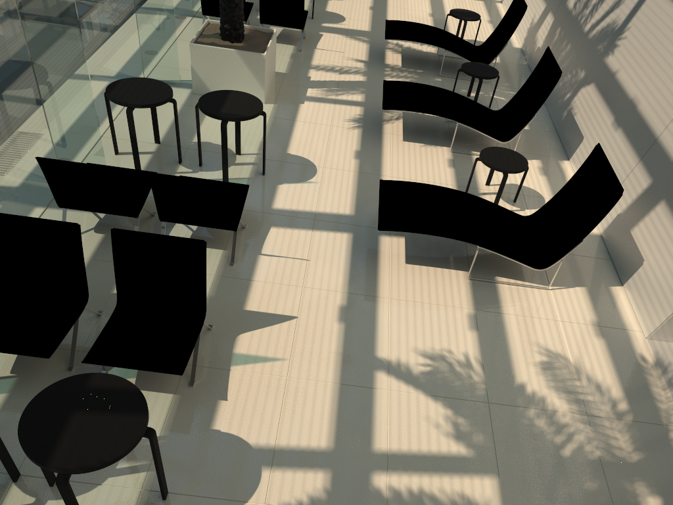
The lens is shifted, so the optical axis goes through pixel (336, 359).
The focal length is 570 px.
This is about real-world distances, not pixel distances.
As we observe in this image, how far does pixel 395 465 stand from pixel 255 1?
10324 mm

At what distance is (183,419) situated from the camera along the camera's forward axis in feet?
13.8

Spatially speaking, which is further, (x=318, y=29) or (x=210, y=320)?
(x=318, y=29)

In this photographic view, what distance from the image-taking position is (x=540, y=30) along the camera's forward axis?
1006 cm

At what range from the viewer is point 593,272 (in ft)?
19.9

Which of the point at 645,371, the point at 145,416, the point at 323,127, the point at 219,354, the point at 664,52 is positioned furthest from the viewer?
the point at 323,127

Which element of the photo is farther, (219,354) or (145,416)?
(219,354)

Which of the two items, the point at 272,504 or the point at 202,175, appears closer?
the point at 272,504

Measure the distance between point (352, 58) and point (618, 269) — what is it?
590 centimetres

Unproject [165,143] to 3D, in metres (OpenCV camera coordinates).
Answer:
(-2.05, -2.59, 6.89)

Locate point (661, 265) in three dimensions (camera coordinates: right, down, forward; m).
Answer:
(3.10, -0.90, 5.47)

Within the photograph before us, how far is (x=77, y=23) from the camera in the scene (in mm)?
4901

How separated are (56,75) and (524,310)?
15.9 feet

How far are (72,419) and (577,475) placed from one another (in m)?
3.47

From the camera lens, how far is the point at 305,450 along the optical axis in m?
4.14

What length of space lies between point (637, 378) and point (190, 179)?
13.9ft

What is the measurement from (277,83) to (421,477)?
6.70m

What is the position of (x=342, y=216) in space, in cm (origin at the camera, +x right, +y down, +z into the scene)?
(6, -156, 626)

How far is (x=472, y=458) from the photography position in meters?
4.25

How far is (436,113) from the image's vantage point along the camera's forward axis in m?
7.26

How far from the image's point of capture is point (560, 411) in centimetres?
467

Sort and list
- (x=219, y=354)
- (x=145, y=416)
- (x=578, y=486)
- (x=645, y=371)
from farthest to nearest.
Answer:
1. (x=645, y=371)
2. (x=219, y=354)
3. (x=578, y=486)
4. (x=145, y=416)

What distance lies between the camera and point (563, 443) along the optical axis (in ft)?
14.6
